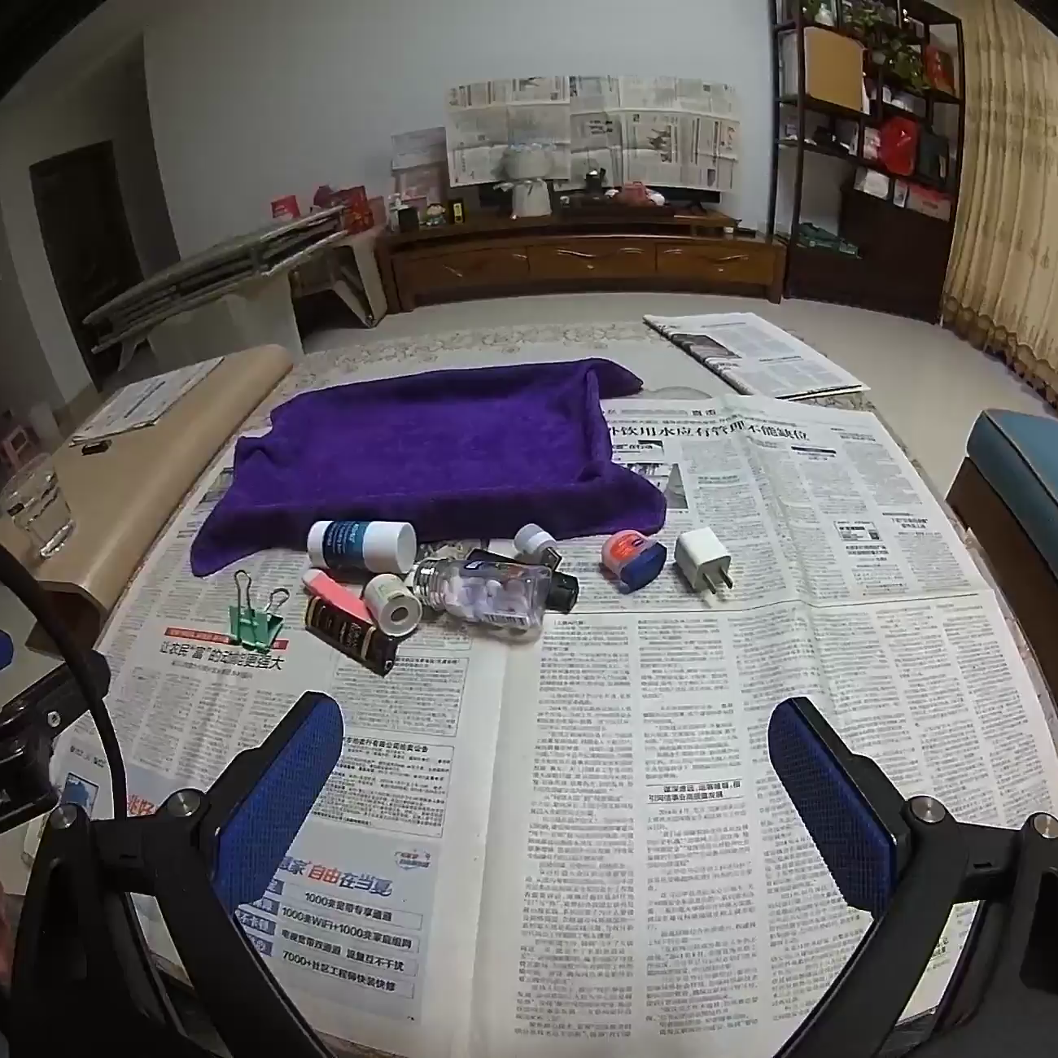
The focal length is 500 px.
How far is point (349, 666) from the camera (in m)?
0.293
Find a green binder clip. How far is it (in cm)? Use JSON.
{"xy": [255, 630], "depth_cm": 30.7}
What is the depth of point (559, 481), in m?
0.398
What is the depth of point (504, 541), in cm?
36.0
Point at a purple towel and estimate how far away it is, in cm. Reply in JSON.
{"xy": [476, 453], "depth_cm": 43.3}
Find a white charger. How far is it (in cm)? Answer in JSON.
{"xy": [702, 560], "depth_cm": 30.7}
